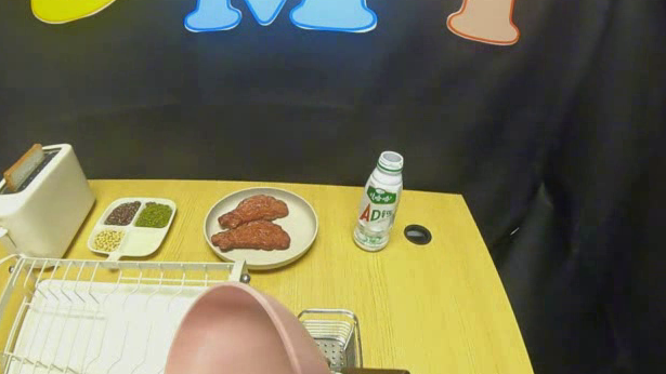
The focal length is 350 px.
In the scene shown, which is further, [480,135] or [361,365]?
[480,135]

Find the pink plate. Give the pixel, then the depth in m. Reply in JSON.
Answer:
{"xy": [233, 363], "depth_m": 0.188}

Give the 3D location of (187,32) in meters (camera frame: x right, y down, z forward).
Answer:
(-0.271, -0.356, 0.585)

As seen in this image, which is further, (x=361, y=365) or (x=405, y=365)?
(x=405, y=365)

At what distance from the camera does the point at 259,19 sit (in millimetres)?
575

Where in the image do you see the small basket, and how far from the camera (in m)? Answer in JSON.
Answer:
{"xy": [331, 335], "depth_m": 0.421}

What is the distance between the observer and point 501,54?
1.980 feet

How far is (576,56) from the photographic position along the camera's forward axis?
58.9 cm

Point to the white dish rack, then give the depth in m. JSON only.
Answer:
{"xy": [81, 333], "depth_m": 0.394}

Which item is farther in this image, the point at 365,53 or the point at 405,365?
the point at 365,53

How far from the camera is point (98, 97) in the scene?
2.109 ft

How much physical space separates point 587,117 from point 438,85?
0.368 metres

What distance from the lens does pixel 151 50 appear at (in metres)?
0.598

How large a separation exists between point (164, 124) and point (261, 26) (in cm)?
31.9

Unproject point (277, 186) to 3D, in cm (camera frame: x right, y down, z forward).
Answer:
(-12.1, -0.3, 78.0)

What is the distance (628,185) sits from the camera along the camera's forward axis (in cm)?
54.7

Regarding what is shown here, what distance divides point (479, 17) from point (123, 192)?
33.75 inches

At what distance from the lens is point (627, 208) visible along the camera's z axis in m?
0.549

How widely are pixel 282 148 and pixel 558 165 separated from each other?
66.0 centimetres

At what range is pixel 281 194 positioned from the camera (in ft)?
2.292
